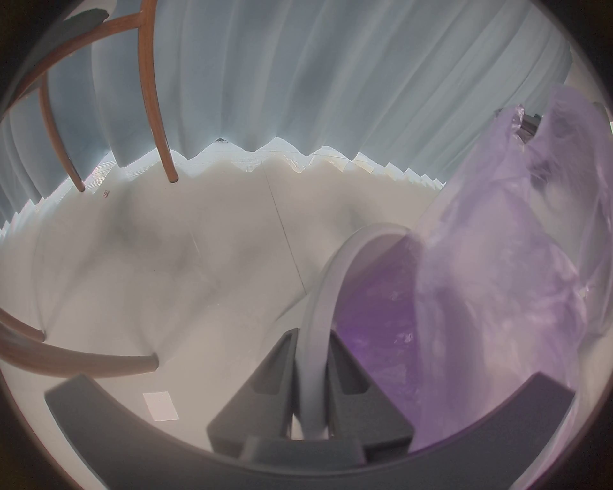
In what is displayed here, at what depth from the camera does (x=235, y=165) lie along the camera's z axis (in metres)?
0.434

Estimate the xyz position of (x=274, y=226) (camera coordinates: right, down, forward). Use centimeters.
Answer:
(-7.5, -4.3, 38.5)

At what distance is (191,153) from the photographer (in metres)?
0.349

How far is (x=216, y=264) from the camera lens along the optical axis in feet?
0.986

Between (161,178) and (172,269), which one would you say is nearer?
(172,269)

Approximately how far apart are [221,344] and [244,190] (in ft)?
1.166

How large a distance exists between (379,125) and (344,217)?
1.509 ft

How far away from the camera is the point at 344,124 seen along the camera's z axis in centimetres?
51.3

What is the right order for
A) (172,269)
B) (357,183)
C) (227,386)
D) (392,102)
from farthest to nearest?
(357,183)
(392,102)
(172,269)
(227,386)

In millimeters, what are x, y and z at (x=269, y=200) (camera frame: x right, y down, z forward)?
(-94, -117, 416)

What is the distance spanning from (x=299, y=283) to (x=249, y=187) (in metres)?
0.281

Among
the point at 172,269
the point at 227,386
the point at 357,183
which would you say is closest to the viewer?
the point at 227,386

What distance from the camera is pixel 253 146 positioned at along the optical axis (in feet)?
1.389

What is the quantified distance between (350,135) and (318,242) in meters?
0.449

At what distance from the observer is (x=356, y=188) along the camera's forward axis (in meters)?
0.577

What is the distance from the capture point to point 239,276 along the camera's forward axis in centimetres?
30.6

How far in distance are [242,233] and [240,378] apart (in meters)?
0.286

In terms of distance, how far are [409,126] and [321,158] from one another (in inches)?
15.99

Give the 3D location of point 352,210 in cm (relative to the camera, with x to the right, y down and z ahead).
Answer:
(14.7, -11.0, 50.7)

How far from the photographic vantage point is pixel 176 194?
331 millimetres

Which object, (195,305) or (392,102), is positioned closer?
(195,305)

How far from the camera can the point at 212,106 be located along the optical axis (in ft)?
1.010

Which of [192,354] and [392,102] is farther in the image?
[392,102]
